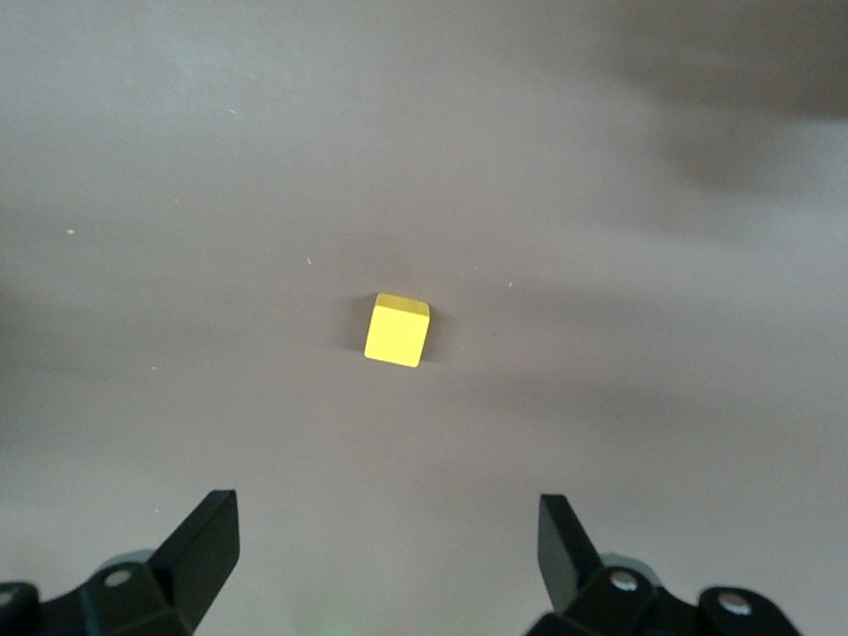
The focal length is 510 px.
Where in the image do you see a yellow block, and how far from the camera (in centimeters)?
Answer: [398, 329], 46 cm
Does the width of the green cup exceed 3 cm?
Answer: I can't see the green cup here.
